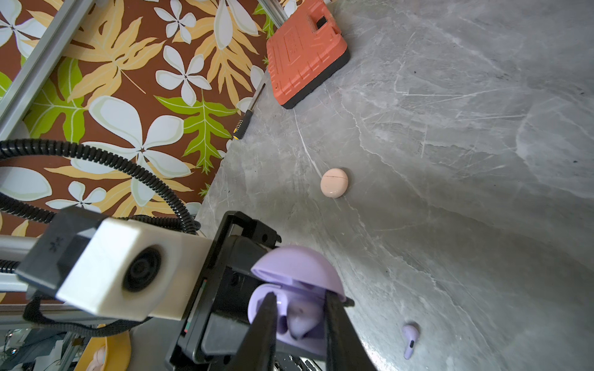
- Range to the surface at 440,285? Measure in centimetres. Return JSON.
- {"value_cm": 23.7}
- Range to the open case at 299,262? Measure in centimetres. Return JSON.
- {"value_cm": 9.9}
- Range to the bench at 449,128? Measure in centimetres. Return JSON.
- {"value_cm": 28.7}
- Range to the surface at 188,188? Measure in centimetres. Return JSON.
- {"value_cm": 68.5}
